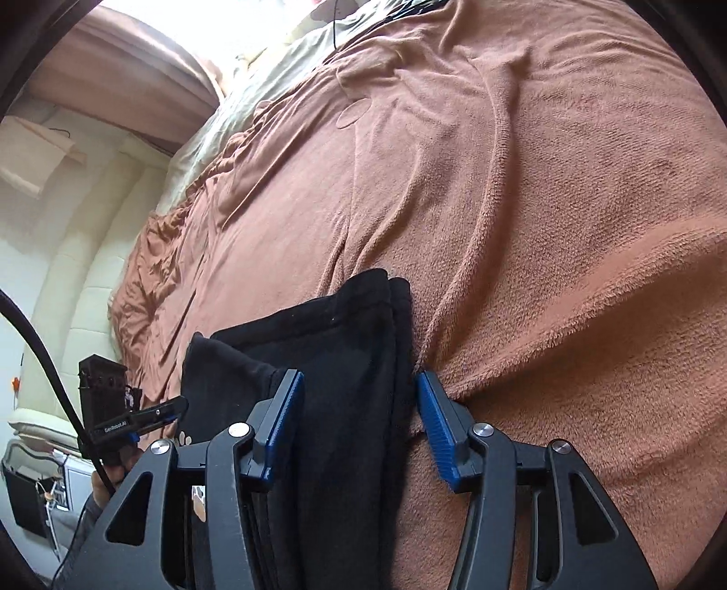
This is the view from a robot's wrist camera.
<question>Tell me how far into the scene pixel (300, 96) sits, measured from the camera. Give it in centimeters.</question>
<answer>approximately 41.5 cm</answer>
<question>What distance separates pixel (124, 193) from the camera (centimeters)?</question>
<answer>approximately 119.9 cm</answer>
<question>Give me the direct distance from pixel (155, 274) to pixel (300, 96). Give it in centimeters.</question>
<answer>approximately 78.6 cm</answer>
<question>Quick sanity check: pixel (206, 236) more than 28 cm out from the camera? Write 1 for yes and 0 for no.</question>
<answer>1</answer>
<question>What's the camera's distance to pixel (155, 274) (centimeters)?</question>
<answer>approximately 83.3 cm</answer>
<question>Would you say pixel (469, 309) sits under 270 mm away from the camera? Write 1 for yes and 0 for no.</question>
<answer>1</answer>
